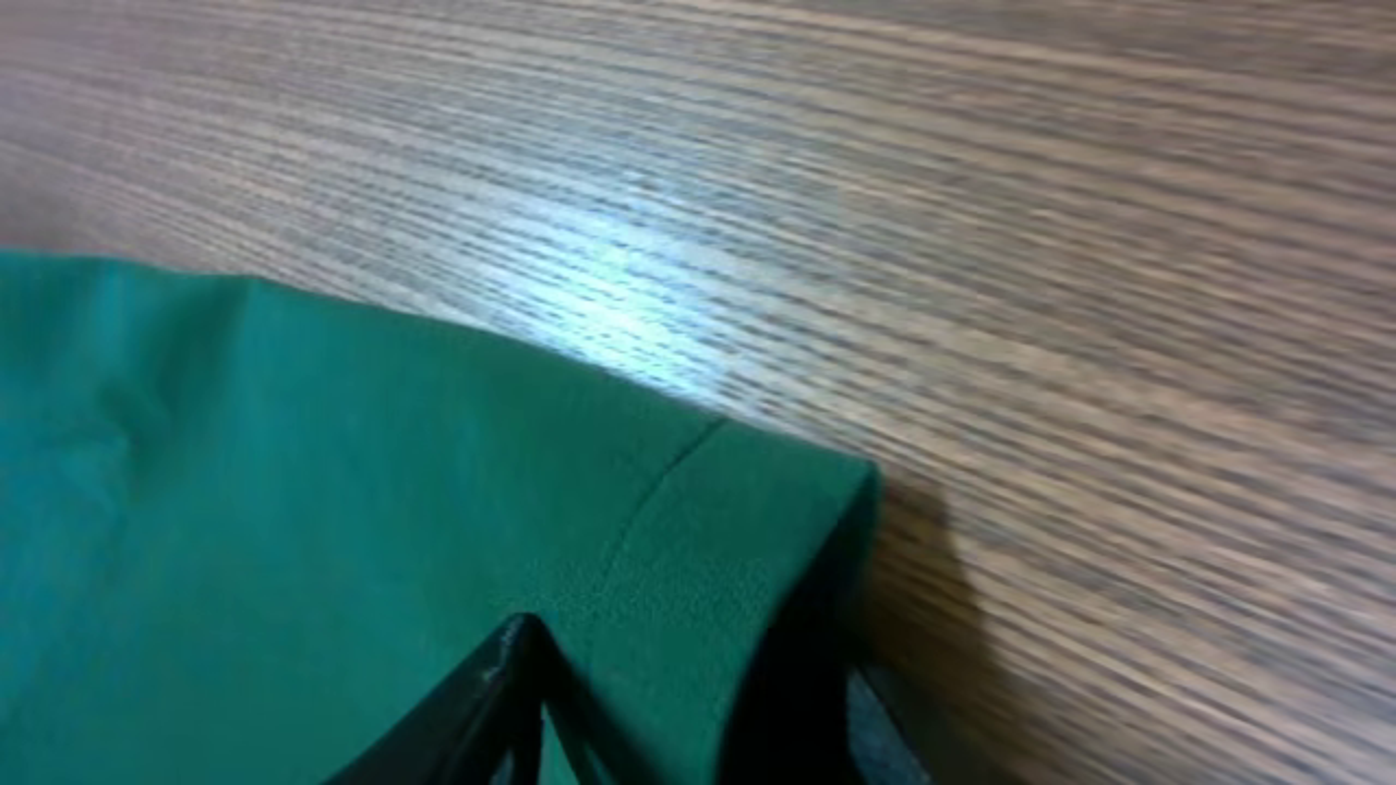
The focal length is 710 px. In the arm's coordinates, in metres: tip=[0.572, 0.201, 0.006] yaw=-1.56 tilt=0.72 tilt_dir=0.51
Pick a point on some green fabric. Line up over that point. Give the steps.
Green fabric: at (321, 478)
Spot straight below the gripper: (689, 649)
Error right in the picture ≈ -0.086 m
Error up in the picture ≈ 0.026 m
Picture right, in the arm's axes = (cos(yaw), sin(yaw)) = (cos(-1.56), sin(-1.56)) = (0.011, -1.000)
Picture up, in the arm's axes = (-sin(yaw), cos(yaw)) = (1.000, 0.011)
Move = error right × picture right + error up × picture up = -0.086 × (0.011, -1.000) + 0.026 × (1.000, 0.011) = (0.025, 0.086) m
Goal = tip + move = (0.572, 0.201) + (0.025, 0.086) = (0.597, 0.287) m
Distance to move = √(0.025² + 0.086²) = 0.090 m
Lined up before moving (within 0.02 m)? 0.090 ≥ 0.02, so no
